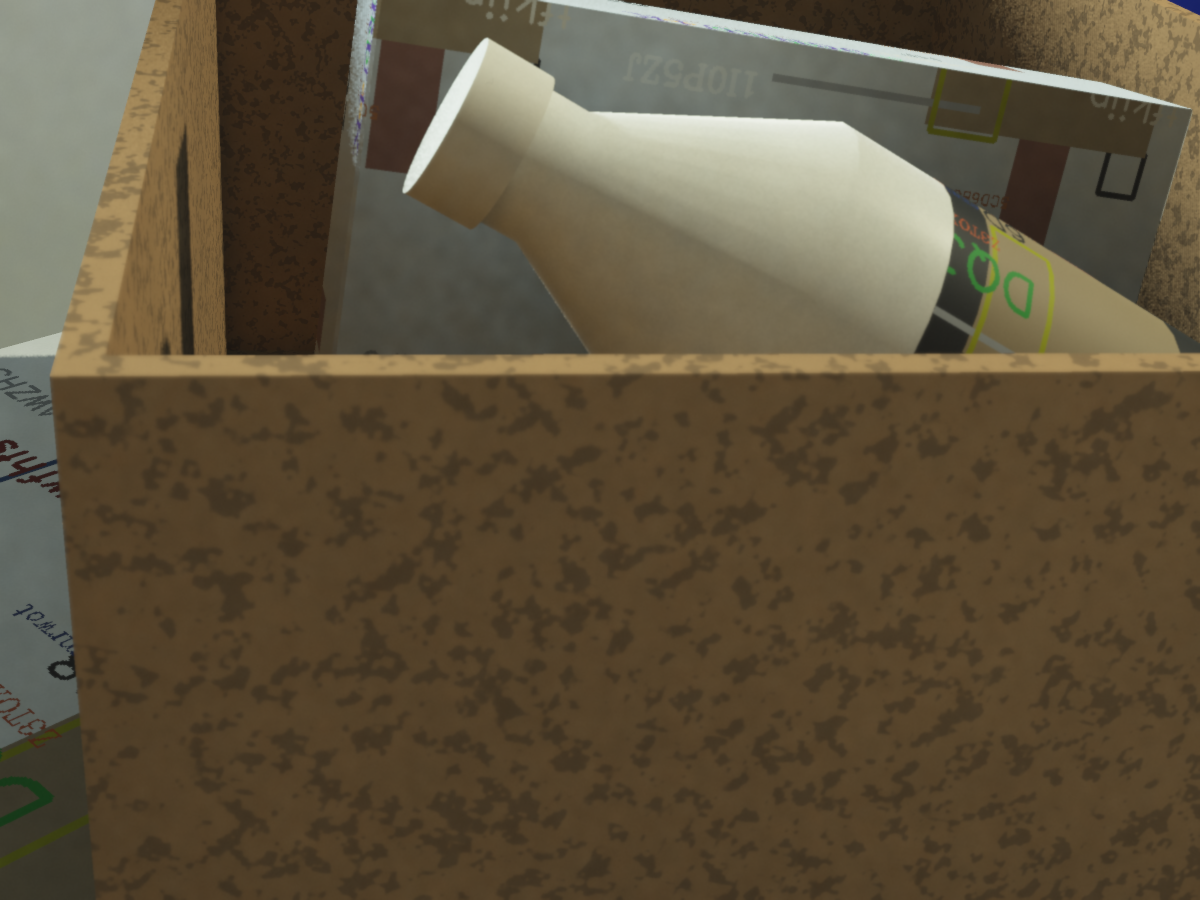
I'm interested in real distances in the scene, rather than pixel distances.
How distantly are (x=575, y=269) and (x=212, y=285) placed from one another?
226 mm

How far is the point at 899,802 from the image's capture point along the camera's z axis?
23.2 centimetres

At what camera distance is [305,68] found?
1.768 ft

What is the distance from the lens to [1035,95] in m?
0.350

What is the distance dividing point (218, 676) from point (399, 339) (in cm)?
14.6

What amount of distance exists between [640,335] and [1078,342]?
7.6 centimetres

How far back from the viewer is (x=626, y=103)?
0.330 m

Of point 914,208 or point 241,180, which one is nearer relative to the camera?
point 914,208

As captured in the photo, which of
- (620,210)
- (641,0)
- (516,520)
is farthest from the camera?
(641,0)

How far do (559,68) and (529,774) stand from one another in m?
0.162

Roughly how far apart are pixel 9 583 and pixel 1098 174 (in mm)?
304

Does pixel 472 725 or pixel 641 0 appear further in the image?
pixel 641 0

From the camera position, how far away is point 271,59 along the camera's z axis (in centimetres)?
53.6

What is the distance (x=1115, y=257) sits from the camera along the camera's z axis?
0.368 m

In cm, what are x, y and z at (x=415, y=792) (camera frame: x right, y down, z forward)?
(-2.5, 4.6, 21.6)

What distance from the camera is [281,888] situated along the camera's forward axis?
0.720 feet

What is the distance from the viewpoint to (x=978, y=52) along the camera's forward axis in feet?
1.755

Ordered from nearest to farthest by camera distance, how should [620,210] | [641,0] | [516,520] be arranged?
1. [516,520]
2. [620,210]
3. [641,0]

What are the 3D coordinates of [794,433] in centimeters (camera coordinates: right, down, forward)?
(2.4, -0.2, 20.0)

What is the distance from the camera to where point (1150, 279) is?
0.431 metres

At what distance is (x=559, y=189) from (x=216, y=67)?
0.955 feet

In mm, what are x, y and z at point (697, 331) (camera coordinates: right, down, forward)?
(16, -20, 267)

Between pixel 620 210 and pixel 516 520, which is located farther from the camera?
pixel 620 210
